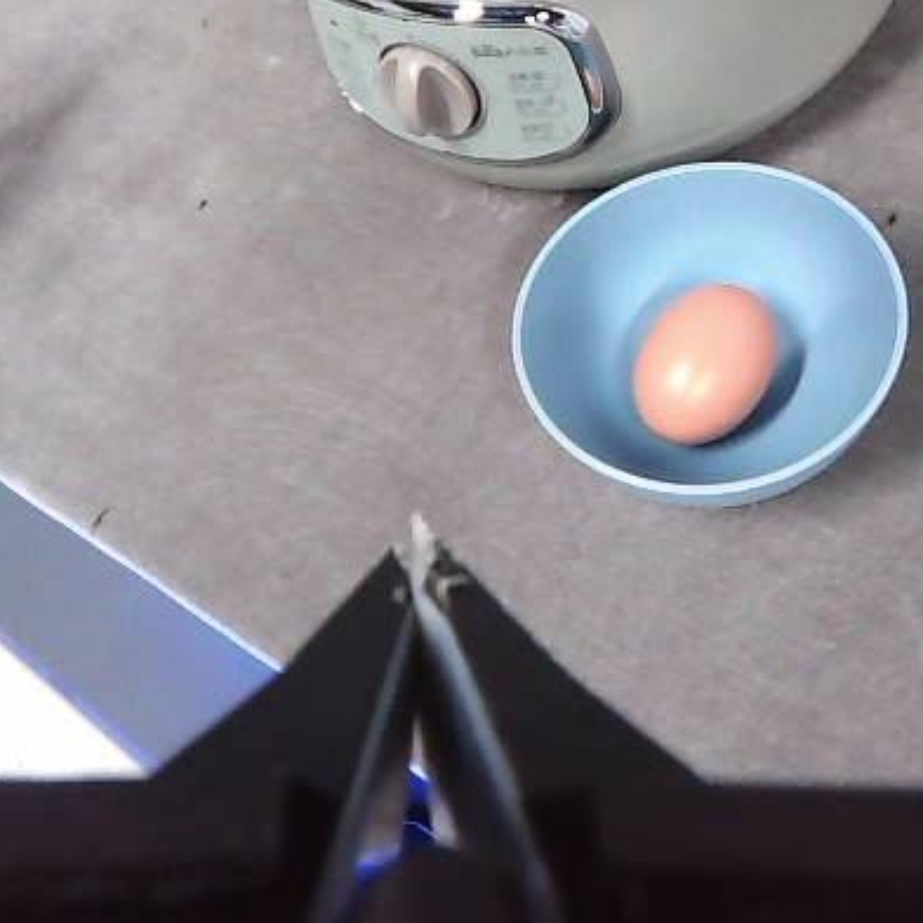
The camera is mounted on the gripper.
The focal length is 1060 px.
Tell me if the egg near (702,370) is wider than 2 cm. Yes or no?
Yes.
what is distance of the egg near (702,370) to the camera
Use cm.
~34.4 cm.
